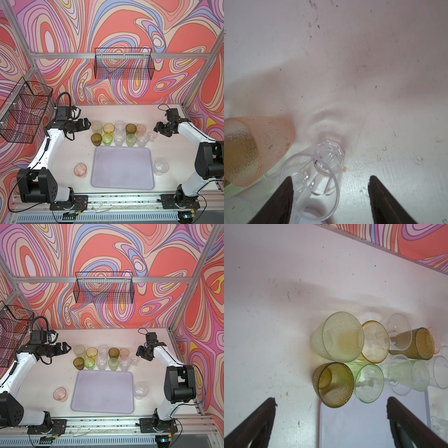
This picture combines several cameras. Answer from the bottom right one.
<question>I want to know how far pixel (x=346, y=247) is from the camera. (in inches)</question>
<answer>~14.9 in.</answer>
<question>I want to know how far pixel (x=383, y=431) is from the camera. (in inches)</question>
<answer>~13.9 in.</answer>
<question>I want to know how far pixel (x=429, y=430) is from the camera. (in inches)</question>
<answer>~2.6 in.</answer>
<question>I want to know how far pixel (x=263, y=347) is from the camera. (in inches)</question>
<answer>~9.7 in.</answer>
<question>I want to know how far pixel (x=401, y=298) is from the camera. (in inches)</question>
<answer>~18.2 in.</answer>
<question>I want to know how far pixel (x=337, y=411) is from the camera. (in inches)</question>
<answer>~11.8 in.</answer>
